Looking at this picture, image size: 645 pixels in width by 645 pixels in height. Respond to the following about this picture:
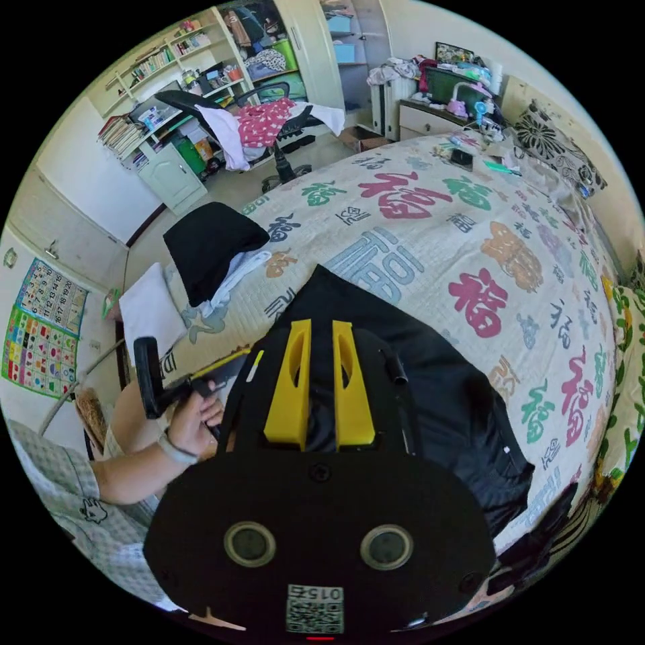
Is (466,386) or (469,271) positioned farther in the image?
(469,271)

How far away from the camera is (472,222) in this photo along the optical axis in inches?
10.94

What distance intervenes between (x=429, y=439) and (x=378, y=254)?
280 millimetres

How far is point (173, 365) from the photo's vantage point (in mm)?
296

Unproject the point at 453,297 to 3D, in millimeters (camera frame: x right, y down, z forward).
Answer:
(198, -47, 247)

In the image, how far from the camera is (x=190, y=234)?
296 millimetres

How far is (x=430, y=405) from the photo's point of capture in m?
0.204

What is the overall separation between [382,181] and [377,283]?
29.6cm

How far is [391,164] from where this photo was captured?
372mm

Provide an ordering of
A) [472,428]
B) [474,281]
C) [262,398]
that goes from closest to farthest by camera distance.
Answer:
1. [262,398]
2. [472,428]
3. [474,281]

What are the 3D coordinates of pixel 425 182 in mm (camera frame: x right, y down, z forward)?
(243, -350, 333)

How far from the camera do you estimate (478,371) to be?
0.650 feet

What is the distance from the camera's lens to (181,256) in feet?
0.937

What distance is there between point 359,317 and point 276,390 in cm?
20.3

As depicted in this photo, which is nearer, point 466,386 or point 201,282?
point 466,386

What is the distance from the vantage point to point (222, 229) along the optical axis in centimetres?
27.9

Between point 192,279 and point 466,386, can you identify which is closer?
point 466,386

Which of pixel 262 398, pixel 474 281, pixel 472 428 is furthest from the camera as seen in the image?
pixel 474 281

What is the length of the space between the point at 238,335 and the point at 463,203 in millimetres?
537

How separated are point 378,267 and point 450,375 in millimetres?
188

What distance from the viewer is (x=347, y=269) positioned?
28.7 cm

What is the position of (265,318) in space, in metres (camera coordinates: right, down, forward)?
(-0.092, -0.017, 0.287)

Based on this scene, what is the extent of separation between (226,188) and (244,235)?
1.529 metres
